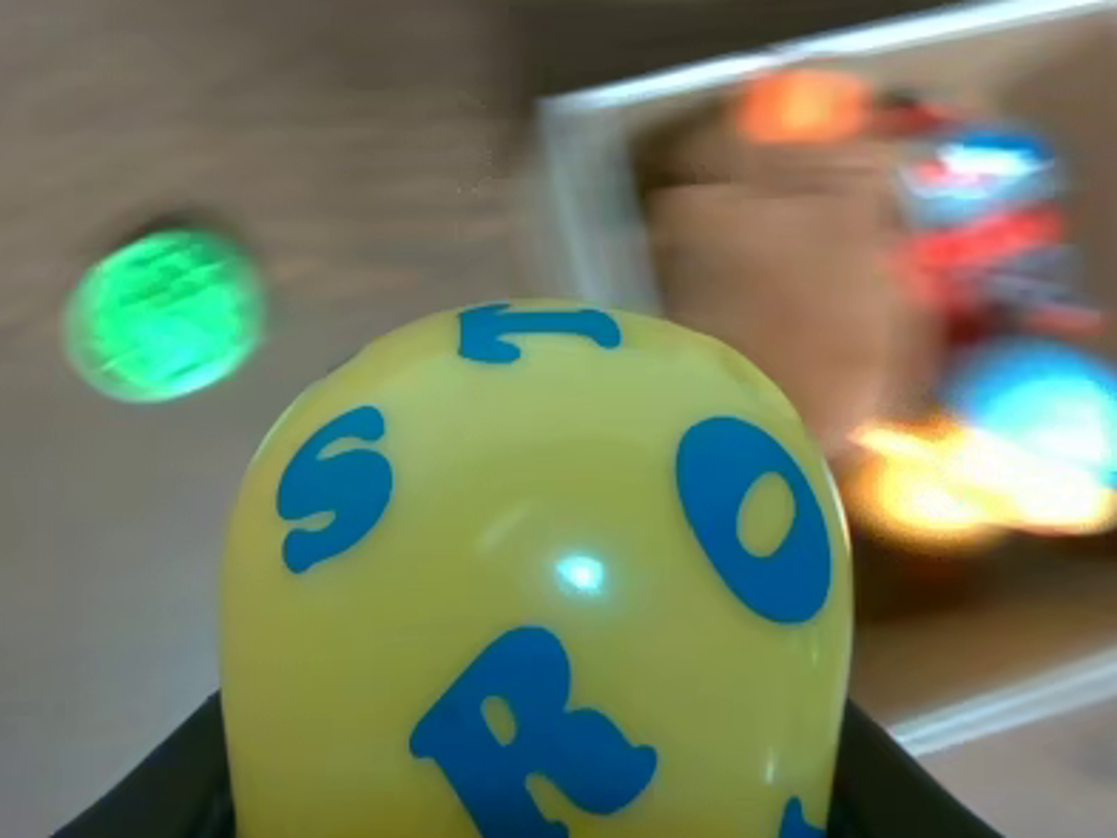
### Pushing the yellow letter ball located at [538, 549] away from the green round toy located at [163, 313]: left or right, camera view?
right

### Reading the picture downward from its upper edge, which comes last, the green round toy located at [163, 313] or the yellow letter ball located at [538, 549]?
the yellow letter ball

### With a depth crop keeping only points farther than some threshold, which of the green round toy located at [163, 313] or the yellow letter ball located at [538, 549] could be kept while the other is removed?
the green round toy

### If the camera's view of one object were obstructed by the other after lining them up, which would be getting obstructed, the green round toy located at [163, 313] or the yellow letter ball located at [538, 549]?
the green round toy

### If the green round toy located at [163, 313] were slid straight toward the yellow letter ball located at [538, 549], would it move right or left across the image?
right

